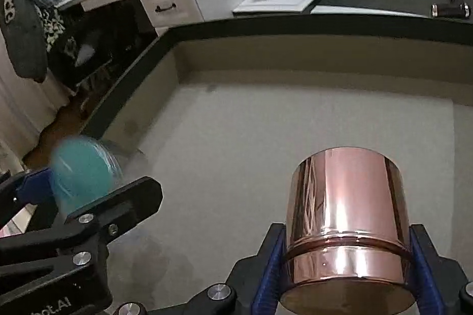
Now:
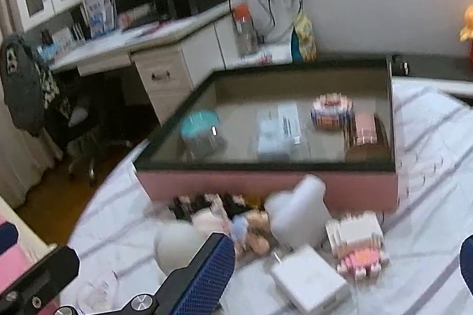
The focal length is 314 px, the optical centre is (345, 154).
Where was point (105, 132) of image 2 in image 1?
[117, 67]
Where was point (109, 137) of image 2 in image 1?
[121, 70]
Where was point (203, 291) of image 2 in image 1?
on the gripper
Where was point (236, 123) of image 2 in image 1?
[193, 132]
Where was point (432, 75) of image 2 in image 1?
out of view
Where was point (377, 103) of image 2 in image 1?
[458, 117]
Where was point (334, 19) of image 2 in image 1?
out of view
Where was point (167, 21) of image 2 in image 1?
out of view
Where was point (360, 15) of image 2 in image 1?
out of view
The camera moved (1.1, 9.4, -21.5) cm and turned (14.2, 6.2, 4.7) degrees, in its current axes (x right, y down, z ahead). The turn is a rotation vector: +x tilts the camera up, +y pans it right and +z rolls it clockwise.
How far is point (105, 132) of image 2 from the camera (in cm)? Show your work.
Match in image 1: (117, 67)
Lens distortion: too large to triangulate
Depth ≈ 156.1 cm
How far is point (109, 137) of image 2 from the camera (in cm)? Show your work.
Match in image 1: (121, 70)
Lens distortion: too large to triangulate
Depth ≈ 164.1 cm
